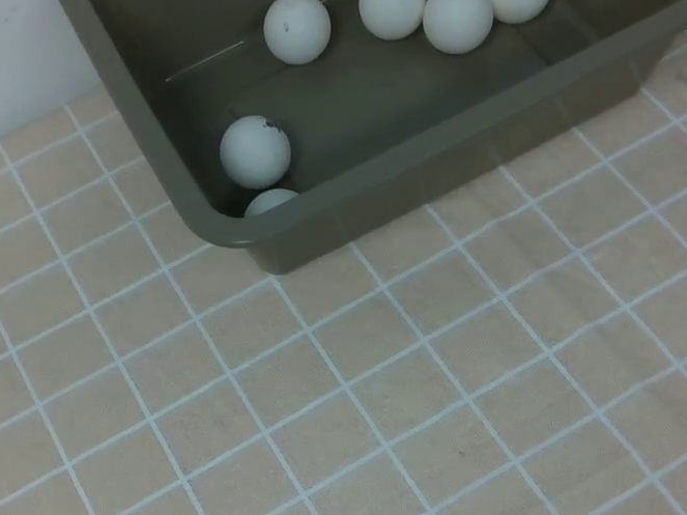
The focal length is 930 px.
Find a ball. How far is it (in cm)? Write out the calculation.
Location: (295, 17)
Edges: (263, 29), (331, 29)
Size in the image = 331 - 263 = 68 px
True size: about 4.0 cm
Depth = focal length * true size / size in the image = 930 * 4.0 / 68 = 54.7 cm
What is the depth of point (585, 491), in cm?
44.3
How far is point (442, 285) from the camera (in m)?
0.500
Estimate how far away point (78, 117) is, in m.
0.586
